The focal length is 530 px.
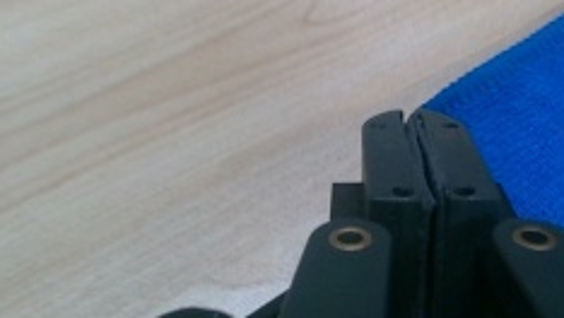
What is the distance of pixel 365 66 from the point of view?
138mm

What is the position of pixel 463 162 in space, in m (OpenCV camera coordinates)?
(0.030, 0.001, 0.083)

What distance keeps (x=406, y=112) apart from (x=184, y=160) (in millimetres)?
55

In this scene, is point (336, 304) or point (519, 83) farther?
point (519, 83)

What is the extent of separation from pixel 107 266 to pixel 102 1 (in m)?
0.077

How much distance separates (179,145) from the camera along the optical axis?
0.131 meters

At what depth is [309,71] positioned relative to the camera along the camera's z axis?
0.139 metres

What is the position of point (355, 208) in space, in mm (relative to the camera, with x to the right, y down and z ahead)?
(13, 8, 90)

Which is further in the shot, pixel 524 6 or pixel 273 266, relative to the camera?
pixel 524 6

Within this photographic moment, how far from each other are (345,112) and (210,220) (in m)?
0.042

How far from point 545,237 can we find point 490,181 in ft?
0.041

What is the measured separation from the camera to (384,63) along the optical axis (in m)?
0.138

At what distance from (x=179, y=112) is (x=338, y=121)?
0.131 ft

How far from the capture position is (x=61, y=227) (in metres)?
0.124

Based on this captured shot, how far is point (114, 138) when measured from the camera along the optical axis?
0.438 feet

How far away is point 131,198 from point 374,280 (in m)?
0.077

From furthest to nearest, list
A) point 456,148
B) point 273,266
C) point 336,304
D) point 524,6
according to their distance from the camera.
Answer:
point 524,6, point 273,266, point 456,148, point 336,304

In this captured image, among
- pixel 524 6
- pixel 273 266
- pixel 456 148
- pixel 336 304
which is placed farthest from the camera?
pixel 524 6

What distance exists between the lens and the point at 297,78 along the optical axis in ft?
0.453

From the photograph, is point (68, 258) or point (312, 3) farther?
point (312, 3)

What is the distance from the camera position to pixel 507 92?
0.119 m

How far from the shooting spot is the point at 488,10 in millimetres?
144

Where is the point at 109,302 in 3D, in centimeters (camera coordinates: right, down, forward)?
(-3.5, 3.0, 11.7)
